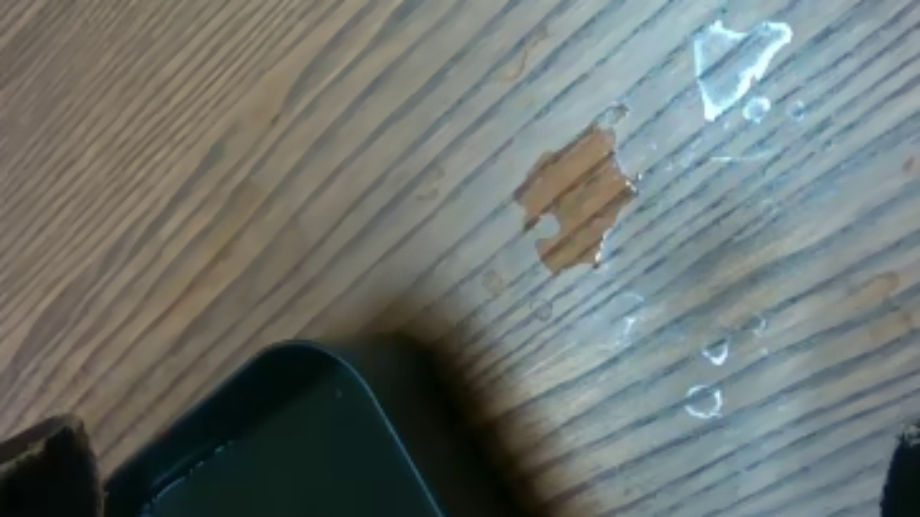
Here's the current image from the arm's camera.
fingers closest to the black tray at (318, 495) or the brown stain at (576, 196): the brown stain
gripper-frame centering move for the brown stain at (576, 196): right by 2.3 cm, down by 3.0 cm
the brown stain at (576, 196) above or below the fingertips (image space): above
